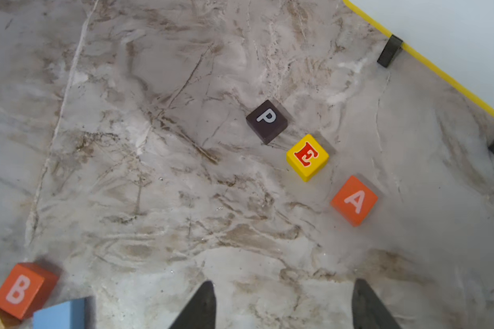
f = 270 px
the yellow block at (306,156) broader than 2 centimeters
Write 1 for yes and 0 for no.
1
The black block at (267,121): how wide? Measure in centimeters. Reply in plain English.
Measured across, the black block at (267,121) comes to 3.0 centimeters.
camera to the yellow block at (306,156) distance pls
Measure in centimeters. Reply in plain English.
Relative to the camera, the yellow block at (306,156) sits at a depth of 24.1 centimeters.
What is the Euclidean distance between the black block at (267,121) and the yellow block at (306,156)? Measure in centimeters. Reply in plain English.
The estimated distance from the yellow block at (306,156) to the black block at (267,121) is 5.1 centimeters.
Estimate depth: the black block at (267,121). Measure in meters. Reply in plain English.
Seen from the camera, the black block at (267,121) lies at a depth of 0.259 meters.
